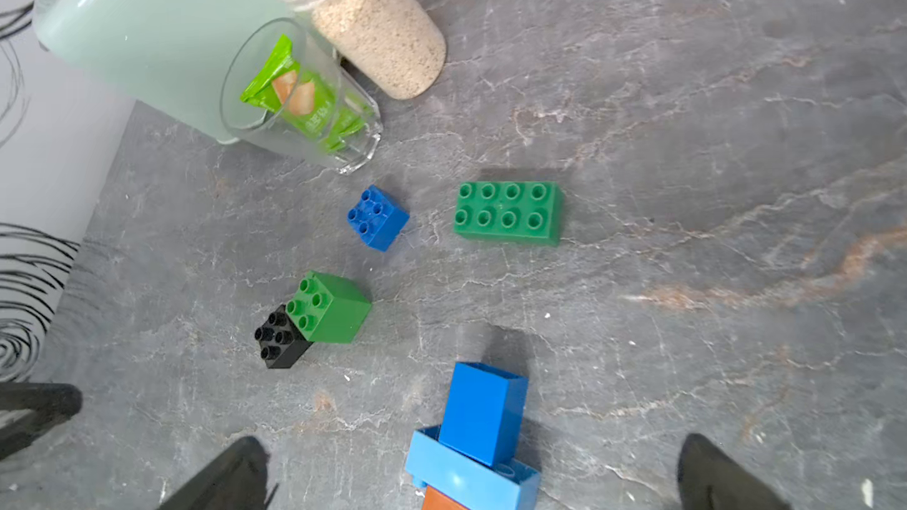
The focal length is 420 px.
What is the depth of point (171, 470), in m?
0.350
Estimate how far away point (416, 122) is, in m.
0.330
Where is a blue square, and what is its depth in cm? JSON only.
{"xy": [487, 398], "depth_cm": 21.4}
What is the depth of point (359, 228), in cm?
29.4
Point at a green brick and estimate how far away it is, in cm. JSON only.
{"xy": [504, 211], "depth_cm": 25.2}
